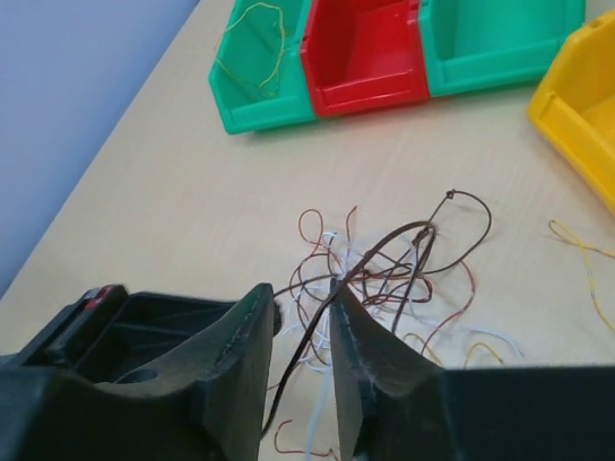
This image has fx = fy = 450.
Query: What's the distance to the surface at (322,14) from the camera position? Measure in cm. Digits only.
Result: 46.2
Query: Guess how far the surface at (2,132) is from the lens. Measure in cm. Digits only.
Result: 67.4
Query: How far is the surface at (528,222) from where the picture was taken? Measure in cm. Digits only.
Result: 33.5
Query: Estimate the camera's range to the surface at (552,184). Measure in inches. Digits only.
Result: 13.3
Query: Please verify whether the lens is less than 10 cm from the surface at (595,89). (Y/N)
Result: N
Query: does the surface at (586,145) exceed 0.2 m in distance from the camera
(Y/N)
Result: Y
